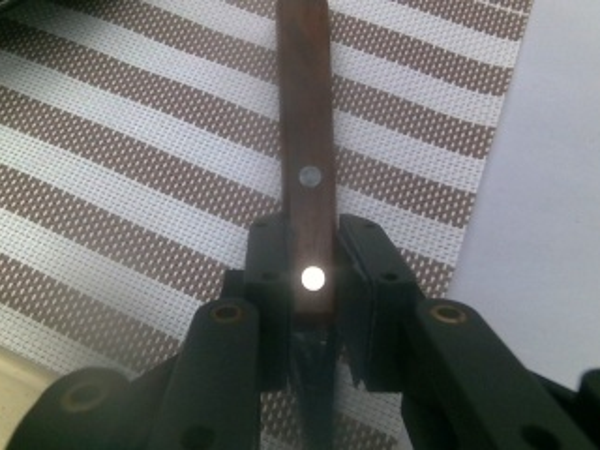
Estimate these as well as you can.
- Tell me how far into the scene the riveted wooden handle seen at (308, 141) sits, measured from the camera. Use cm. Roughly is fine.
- 9 centimeters
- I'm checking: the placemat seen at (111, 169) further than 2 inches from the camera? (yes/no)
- Yes
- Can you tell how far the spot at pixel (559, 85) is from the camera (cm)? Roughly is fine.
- 13 centimeters
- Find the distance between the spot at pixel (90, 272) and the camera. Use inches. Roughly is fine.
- 4 inches
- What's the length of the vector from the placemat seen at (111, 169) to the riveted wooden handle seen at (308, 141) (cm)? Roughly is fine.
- 6 centimeters
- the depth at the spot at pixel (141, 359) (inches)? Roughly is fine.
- 4 inches
